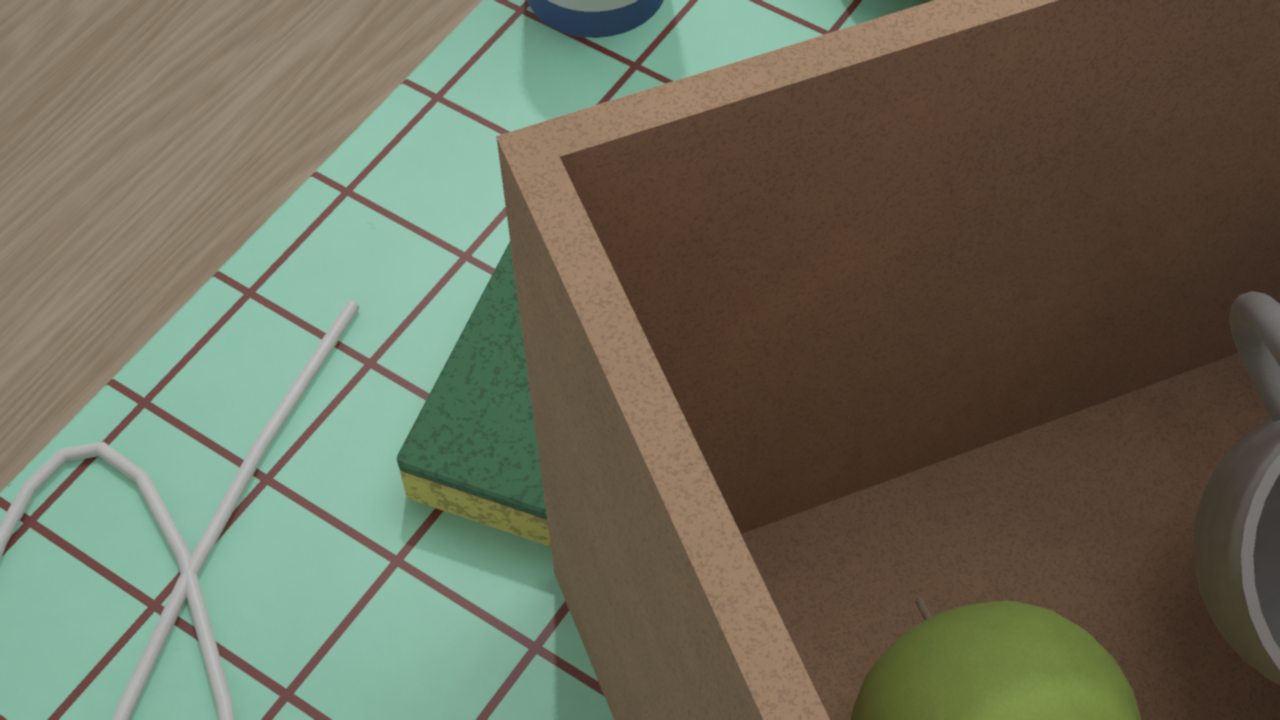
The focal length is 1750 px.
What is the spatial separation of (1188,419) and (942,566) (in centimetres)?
10.5

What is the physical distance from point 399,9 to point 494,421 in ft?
3.759

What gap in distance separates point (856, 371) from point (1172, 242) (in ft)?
0.346

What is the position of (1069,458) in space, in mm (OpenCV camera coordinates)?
(146, 33, 595)

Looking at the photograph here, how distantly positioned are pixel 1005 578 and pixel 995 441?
5.2 centimetres

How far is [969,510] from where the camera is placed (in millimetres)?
585

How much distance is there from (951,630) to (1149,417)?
16.1 cm

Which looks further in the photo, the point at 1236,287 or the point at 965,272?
the point at 1236,287

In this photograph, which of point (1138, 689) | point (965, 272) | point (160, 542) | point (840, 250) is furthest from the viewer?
point (160, 542)

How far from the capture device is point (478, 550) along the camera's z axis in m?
0.584

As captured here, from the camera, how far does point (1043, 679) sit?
1.528 ft

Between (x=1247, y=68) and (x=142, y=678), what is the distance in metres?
0.377

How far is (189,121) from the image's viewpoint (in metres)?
1.585

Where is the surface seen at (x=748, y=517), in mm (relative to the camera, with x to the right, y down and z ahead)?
(35, 52, 574)

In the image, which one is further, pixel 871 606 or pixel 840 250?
pixel 871 606

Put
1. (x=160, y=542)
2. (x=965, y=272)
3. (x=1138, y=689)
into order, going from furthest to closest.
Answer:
(x=160, y=542) → (x=1138, y=689) → (x=965, y=272)

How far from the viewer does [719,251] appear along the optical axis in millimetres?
445

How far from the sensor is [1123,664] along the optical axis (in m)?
0.554

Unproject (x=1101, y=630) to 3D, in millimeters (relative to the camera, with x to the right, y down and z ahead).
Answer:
(147, 86, 560)

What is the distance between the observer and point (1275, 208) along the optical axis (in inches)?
21.28

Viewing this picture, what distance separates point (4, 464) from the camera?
1.391m

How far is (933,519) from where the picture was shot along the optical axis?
0.583 m

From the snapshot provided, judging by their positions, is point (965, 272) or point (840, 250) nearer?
point (840, 250)
